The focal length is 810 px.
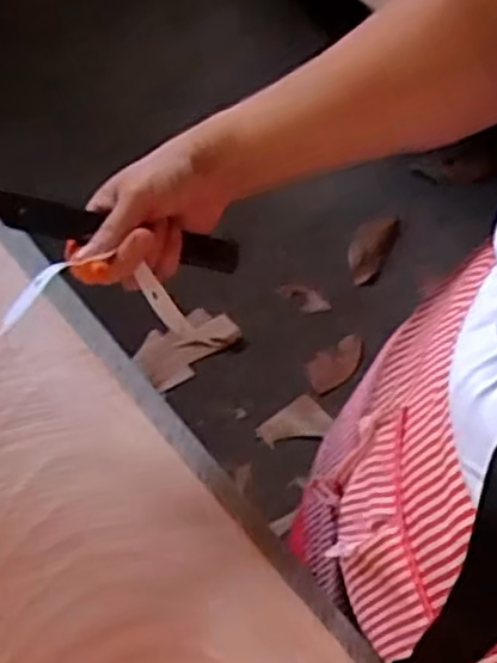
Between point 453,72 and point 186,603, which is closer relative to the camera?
point 453,72

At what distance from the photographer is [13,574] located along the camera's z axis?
505 mm

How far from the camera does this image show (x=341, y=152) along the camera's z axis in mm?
485

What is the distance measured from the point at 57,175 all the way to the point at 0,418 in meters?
1.565

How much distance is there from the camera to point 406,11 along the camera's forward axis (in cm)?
43.9

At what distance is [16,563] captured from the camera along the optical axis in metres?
0.509

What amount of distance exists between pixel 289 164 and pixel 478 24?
129 mm

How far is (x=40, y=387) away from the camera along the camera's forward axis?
590 millimetres

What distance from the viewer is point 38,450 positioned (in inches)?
21.92

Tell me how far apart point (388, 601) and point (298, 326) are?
1.034 metres

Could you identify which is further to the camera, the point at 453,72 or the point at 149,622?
the point at 149,622

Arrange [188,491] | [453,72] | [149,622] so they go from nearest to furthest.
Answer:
[453,72], [149,622], [188,491]

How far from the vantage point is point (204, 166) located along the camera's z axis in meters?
0.510

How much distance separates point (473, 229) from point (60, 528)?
1.183 m

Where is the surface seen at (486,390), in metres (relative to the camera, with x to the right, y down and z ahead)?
(0.095, 0.024, 0.332)

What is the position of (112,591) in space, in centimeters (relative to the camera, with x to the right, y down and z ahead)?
(-8.7, 16.7, 50.8)

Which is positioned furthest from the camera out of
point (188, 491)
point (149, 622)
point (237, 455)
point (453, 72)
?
point (237, 455)

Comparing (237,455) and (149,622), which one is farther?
(237,455)

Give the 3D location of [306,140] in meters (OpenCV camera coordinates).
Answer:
(0.033, -0.112, 0.483)

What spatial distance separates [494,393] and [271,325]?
1187 millimetres

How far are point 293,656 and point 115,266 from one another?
0.857ft

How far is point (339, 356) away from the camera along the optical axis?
1.444 m

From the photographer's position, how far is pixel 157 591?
1.679 ft
